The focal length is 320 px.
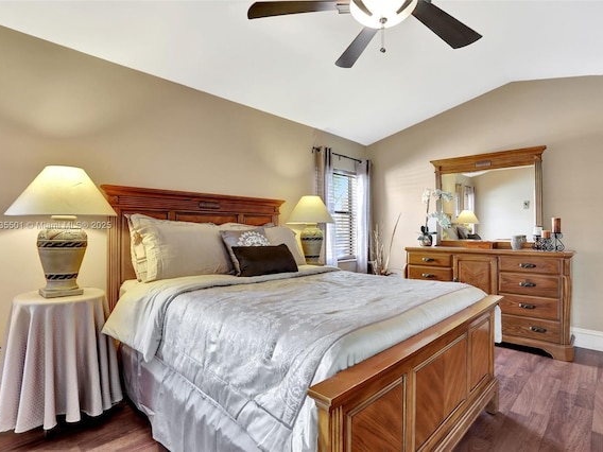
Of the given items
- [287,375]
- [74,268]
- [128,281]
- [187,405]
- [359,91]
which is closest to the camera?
[287,375]

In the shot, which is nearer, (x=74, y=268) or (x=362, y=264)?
(x=74, y=268)

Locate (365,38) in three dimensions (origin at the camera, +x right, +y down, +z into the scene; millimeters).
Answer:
(395, -1146, 1969)

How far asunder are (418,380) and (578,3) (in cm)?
279

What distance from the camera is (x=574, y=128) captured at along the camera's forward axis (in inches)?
128

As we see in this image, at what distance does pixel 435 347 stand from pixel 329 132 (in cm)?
350

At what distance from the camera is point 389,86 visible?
3.44 m

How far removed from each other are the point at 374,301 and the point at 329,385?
75 cm

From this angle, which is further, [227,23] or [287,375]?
[227,23]

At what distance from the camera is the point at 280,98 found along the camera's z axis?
3.45 meters

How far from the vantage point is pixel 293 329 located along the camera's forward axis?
124 cm

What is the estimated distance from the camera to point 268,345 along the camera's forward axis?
4.08ft

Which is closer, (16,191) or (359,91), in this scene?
(16,191)

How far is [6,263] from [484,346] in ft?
10.4

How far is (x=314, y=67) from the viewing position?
299 cm

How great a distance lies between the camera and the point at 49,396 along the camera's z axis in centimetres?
186

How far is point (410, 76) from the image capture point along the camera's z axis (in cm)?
330

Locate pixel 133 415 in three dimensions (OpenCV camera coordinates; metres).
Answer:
(-1.08, 1.22, 2.14)

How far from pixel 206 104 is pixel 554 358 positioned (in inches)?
162

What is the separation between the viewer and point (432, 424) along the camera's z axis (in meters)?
1.48

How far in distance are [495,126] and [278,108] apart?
2582mm

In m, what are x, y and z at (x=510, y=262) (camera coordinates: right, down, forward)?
(2.13, 0.37, 3.22)

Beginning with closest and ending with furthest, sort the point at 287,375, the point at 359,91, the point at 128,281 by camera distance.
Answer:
the point at 287,375 → the point at 128,281 → the point at 359,91
